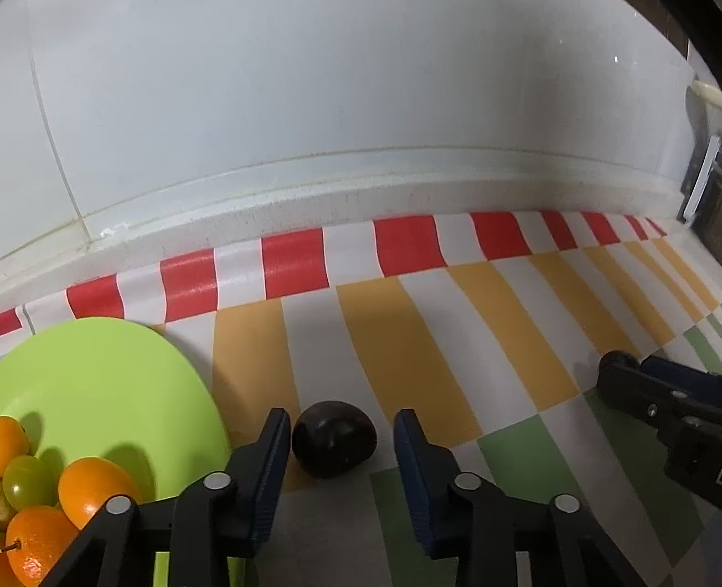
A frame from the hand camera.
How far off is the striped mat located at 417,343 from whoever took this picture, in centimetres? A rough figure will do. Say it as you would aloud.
Seventeen centimetres
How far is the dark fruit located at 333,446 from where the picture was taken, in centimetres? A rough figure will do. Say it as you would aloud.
Ten centimetres
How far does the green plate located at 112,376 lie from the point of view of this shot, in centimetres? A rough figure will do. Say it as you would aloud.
Thirteen centimetres
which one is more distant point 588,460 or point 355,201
Point 355,201
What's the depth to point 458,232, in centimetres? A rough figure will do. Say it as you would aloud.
Twenty-three centimetres
